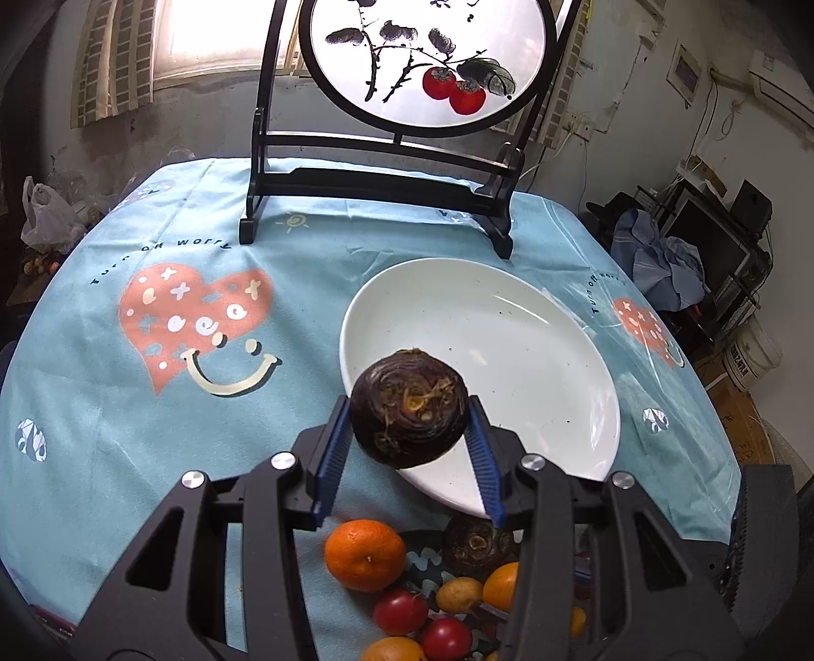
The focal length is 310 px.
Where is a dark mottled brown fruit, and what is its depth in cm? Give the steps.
Location: (408, 400)
Edge pixels: (355, 435), (463, 382)
Size in pixels = √((463 − 355)² + (435 − 382)²) = 120 px
Real size ≈ 4.4 cm
Distance = focal length × real size / size in pixels = 310 × 4.4 / 120 = 11.4 cm
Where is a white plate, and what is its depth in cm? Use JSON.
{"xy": [541, 380], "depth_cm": 27.5}
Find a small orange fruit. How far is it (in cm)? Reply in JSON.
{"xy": [366, 554], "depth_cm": 12.7}
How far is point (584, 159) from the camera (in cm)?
101.8
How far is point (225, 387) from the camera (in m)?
0.196
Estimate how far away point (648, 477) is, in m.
0.216
